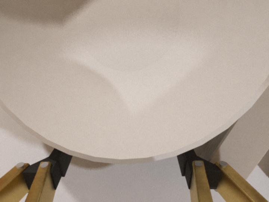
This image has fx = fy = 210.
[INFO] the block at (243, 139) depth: 13.6 centimeters
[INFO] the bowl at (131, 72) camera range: 15.5 centimeters
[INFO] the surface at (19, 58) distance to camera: 14.0 centimeters
